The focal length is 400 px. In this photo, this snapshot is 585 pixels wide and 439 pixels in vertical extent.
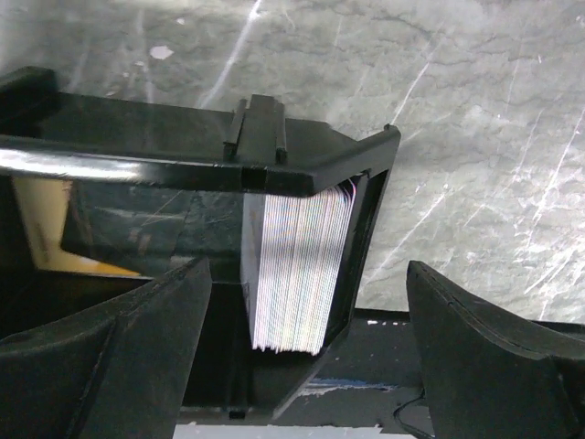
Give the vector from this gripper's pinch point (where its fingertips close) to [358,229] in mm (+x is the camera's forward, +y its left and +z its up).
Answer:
(5, -21, 14)

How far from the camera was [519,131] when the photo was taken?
189 mm

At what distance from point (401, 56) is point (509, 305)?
0.182 m

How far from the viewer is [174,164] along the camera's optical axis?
0.354 feet

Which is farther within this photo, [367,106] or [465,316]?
[367,106]

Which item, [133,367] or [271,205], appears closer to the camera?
[133,367]

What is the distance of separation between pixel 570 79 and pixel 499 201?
6.8 cm

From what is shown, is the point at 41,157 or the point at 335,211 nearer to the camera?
the point at 41,157

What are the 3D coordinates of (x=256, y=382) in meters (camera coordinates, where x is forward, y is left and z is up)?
(0.182, 0.016, -0.074)

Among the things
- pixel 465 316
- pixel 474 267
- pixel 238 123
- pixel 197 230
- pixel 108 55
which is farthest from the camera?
pixel 474 267

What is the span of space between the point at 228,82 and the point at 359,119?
2.43 inches

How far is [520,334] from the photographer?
0.075 m

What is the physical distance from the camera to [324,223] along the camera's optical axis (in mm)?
146

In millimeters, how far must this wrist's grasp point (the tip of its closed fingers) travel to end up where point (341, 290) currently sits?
25

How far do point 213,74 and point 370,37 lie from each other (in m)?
0.069

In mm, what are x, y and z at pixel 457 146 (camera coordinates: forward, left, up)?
(193, -83, 37)

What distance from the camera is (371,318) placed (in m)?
0.254

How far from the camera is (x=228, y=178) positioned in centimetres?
11.1

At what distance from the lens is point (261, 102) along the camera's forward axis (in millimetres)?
166

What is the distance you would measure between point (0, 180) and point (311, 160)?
0.153m

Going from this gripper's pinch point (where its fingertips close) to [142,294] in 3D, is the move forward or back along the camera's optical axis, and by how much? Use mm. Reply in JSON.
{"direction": "back", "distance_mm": 40}

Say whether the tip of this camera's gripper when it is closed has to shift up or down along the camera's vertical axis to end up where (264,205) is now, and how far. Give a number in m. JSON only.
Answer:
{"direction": "up", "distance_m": 0.023}

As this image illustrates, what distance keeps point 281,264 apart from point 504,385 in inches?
3.86

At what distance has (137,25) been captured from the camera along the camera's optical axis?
0.533 ft

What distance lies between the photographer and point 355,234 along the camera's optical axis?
15.4 centimetres

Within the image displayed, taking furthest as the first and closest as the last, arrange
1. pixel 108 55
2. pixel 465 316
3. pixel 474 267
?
1. pixel 474 267
2. pixel 108 55
3. pixel 465 316

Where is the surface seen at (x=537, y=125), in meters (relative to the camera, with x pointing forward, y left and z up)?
(0.188, -0.122, 0.047)
